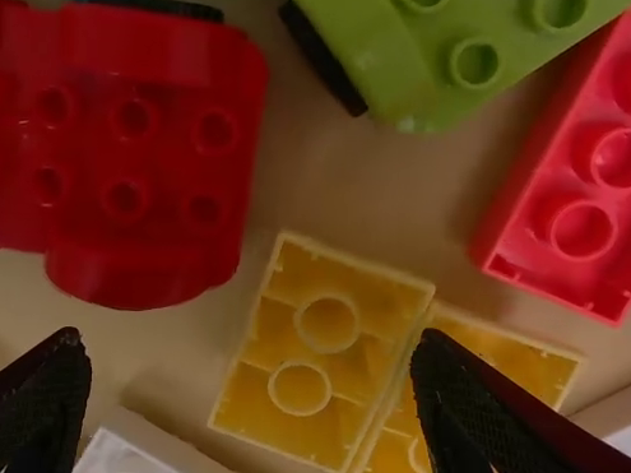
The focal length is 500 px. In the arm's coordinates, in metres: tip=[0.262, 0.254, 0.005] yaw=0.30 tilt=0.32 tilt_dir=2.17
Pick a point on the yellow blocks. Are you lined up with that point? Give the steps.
Yellow blocks: at (318, 357)
Spot straight below the gripper: (253, 329)
Gap right in the image ≈ 0.014 m
Gap up in the image ≈ -0.005 m
Image right, in the arm's axes = (cos(yaw), sin(yaw)) = (cos(0.30), sin(0.30)) = (0.955, 0.296)
Image up, in the arm's axes = (-sin(yaw), cos(yaw)) = (-0.296, 0.955)
Move = gap right · image right + gap up · image up = 0.014 · (0.955, 0.296) + (-0.005) · (-0.296, 0.955) = (0.015, -0.001) m
New position = tip + move = (0.262, 0.254) + (0.015, -0.001) = (0.277, 0.253) m
Length of the move = √(0.015² + (-0.001)²) = 0.015 m
Lined up (within 0.02 m)? 0.015 < 0.02, so yes
